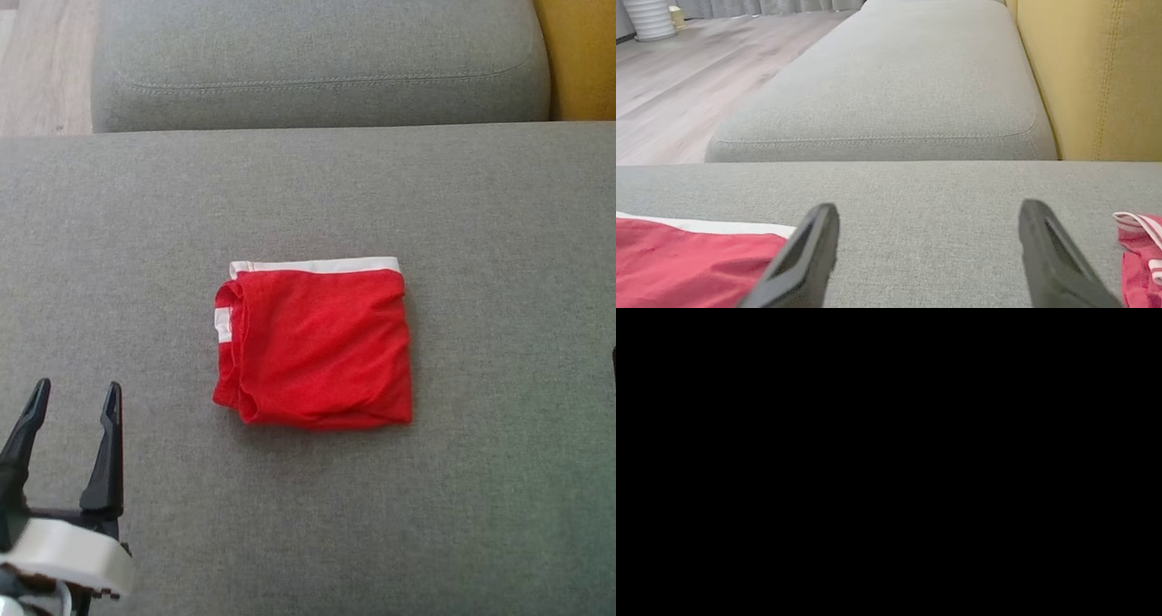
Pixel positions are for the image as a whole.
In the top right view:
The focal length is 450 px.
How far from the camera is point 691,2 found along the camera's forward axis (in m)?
4.14

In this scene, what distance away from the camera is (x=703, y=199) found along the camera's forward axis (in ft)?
1.54

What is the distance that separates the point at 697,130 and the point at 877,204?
1487mm

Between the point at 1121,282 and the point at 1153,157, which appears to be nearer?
the point at 1121,282

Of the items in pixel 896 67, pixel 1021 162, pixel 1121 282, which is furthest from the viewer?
pixel 896 67

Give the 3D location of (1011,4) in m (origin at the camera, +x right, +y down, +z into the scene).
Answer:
(0.439, -0.531, 1.595)

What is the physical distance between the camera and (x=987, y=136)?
65.0 centimetres

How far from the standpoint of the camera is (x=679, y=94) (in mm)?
2163

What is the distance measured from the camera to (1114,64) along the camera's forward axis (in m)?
0.53

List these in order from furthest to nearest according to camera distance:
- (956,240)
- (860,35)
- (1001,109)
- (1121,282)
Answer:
(860,35)
(1001,109)
(956,240)
(1121,282)

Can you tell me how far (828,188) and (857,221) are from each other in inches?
3.00

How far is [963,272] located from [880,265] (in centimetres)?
6.2

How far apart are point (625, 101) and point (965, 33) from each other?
1.77 metres

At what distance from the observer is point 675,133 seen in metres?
1.73

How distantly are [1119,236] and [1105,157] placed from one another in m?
0.27

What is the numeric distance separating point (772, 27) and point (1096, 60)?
3239 mm

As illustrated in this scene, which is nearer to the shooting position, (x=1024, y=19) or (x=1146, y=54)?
(x=1146, y=54)

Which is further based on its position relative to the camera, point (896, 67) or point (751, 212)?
point (896, 67)

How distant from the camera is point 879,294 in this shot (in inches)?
12.17

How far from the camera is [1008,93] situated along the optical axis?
0.74 metres

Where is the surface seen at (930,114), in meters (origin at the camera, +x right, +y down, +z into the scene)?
(0.065, -0.059, 0.688)

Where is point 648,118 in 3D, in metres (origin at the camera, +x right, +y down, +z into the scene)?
(-0.977, -0.144, 1.913)

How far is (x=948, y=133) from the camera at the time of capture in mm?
657
